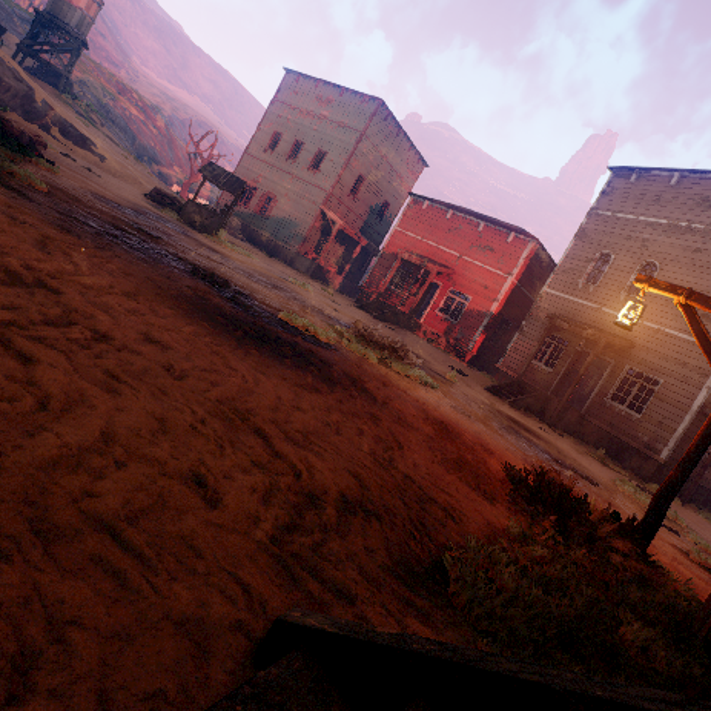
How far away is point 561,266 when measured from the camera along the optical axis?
21.8 m

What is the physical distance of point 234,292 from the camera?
27.5ft

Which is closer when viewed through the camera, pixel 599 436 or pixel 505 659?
pixel 505 659

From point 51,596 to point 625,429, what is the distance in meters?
18.9

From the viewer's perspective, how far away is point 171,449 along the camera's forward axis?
2.50m

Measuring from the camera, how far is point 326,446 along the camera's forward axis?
3.75 metres

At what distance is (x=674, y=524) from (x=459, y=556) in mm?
10417

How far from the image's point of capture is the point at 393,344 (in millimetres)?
10504

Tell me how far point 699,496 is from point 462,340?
36.5 ft

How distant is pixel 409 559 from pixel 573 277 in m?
20.9

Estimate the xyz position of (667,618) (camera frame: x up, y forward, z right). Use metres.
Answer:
(-2.01, 3.91, 2.41)

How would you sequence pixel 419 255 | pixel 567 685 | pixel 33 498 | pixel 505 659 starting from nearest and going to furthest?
pixel 567 685 < pixel 505 659 < pixel 33 498 < pixel 419 255

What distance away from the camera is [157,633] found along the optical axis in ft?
4.91

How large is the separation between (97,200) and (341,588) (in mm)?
10318

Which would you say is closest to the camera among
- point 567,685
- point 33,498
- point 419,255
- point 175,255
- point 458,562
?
point 567,685

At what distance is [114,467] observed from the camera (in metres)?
2.09

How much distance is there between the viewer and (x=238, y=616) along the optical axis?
1.68 metres

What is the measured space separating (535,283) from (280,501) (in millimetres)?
25163

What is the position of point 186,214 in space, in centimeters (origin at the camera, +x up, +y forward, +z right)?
(507, 1726, -602)

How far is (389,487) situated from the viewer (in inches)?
143

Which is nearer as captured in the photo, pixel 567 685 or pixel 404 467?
pixel 567 685

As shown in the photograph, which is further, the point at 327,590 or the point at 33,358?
the point at 33,358

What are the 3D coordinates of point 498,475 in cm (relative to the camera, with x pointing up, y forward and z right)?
(-144, 607, 174)
